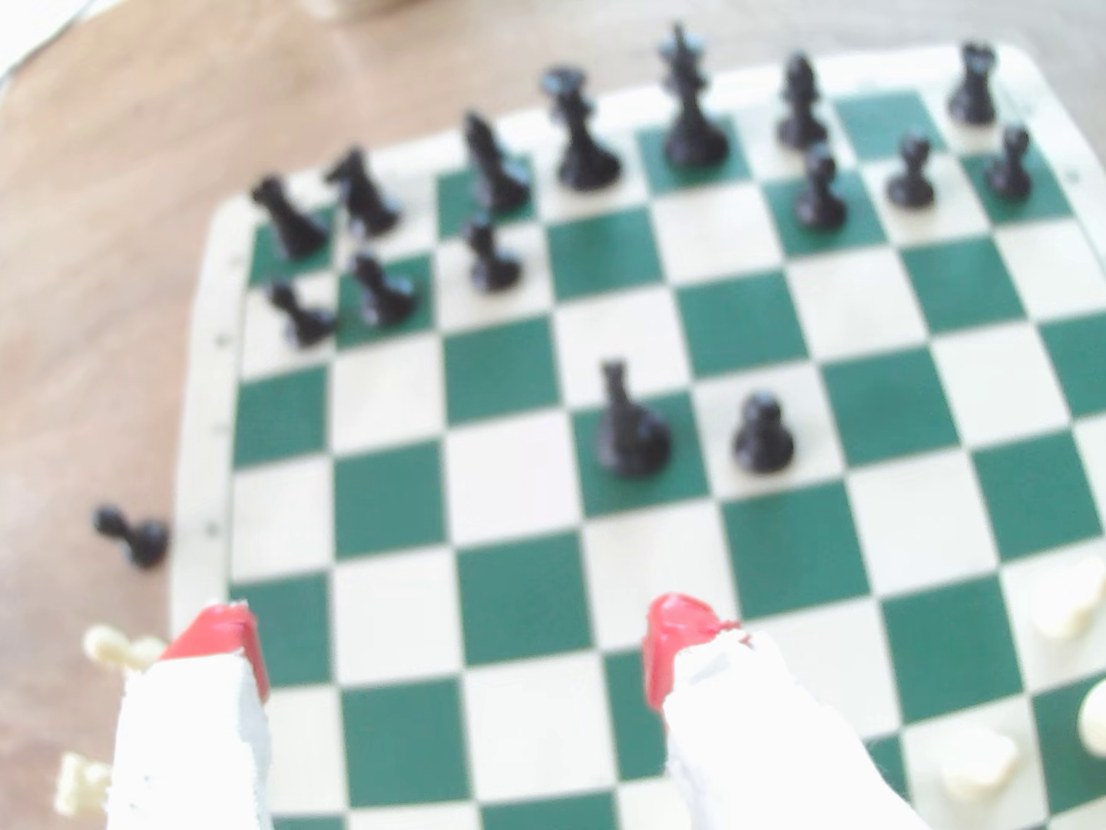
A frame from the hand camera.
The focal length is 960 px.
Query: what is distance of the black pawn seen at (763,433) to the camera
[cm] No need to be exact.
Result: 24cm
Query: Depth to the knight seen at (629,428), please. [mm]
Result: 242mm
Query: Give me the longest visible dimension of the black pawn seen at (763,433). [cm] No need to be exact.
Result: 2cm
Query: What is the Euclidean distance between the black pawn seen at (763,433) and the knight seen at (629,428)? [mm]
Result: 34mm
